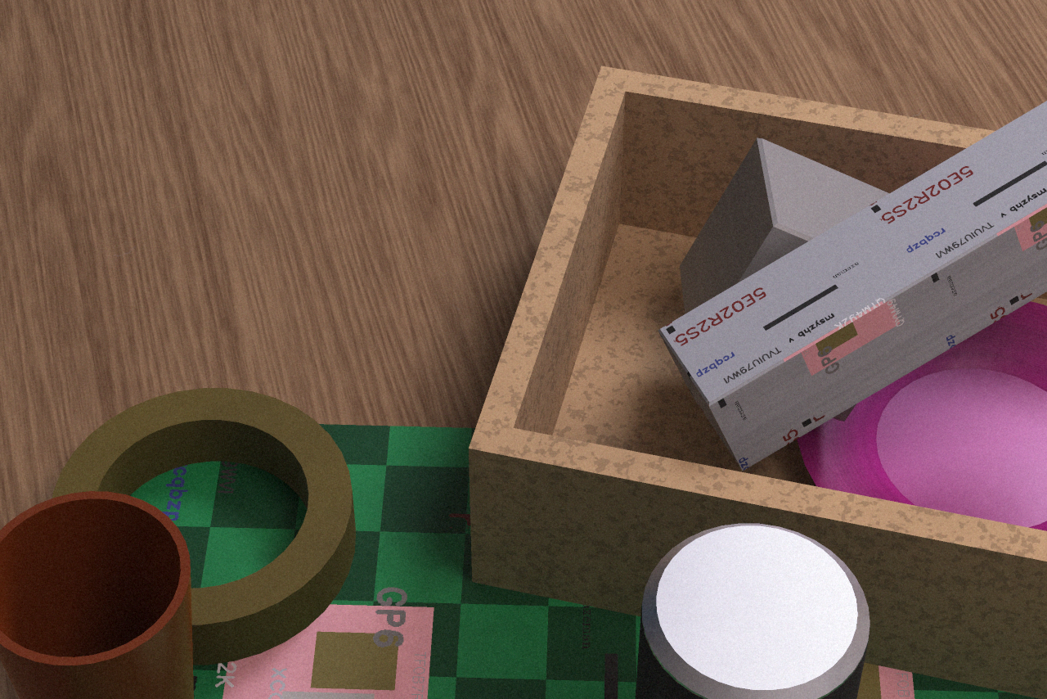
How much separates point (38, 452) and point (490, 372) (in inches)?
6.88

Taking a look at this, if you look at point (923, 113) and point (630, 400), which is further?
point (923, 113)

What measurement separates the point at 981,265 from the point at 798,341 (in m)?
0.066

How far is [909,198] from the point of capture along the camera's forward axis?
2.499 ft

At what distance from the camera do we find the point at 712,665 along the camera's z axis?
2.070 ft

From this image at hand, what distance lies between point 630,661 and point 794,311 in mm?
136

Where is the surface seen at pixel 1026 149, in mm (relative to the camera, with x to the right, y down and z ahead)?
(170, -68, 756)

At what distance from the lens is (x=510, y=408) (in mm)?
757

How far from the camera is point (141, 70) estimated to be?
99.1 centimetres

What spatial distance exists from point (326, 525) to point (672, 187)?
0.693 ft

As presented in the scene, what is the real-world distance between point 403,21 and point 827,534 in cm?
38.4

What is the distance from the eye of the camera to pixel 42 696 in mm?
673

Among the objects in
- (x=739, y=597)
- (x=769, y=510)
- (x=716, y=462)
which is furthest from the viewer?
(x=716, y=462)

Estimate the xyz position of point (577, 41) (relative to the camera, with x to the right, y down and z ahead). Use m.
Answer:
(0.024, -0.138, 1.005)

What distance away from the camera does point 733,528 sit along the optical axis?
2.177 feet

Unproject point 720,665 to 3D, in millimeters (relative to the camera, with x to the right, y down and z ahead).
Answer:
(56, 89, 631)

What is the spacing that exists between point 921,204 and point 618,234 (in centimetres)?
18.4

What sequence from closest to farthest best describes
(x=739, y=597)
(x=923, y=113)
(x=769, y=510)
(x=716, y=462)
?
(x=739, y=597) < (x=769, y=510) < (x=716, y=462) < (x=923, y=113)

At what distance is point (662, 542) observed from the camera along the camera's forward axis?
756 millimetres

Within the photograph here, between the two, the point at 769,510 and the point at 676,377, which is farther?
the point at 676,377

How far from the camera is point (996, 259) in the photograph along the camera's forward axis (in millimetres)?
742

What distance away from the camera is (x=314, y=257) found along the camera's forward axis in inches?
35.96
